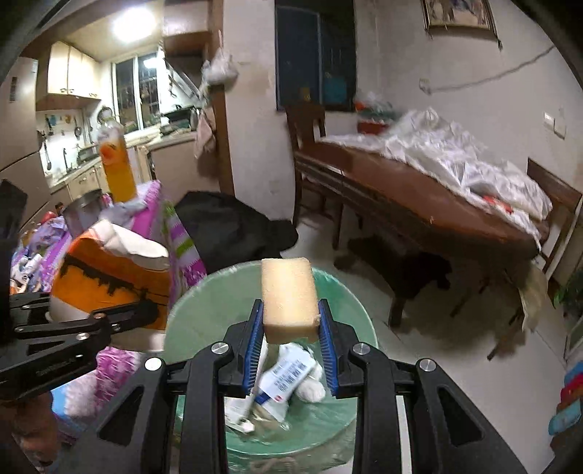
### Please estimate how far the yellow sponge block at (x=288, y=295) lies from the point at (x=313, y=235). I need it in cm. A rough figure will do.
160 centimetres

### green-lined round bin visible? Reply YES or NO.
YES

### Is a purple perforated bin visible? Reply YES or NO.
NO

